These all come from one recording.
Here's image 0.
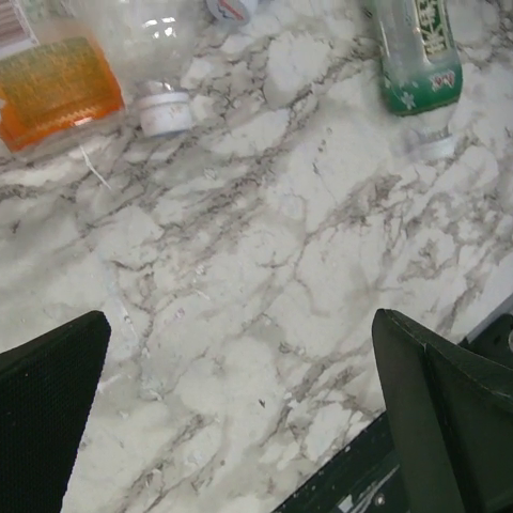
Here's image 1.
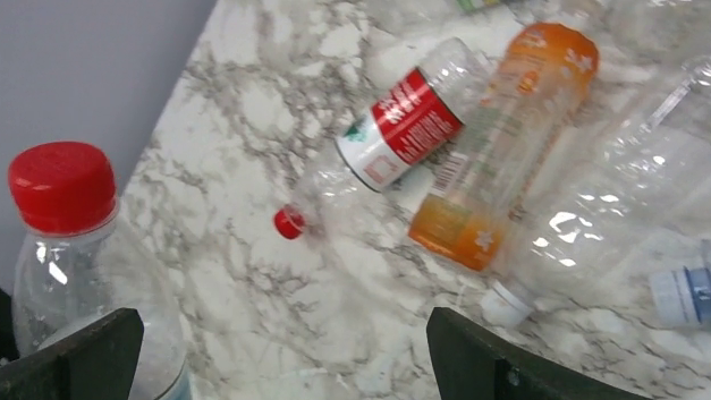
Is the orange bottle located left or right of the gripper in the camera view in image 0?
left
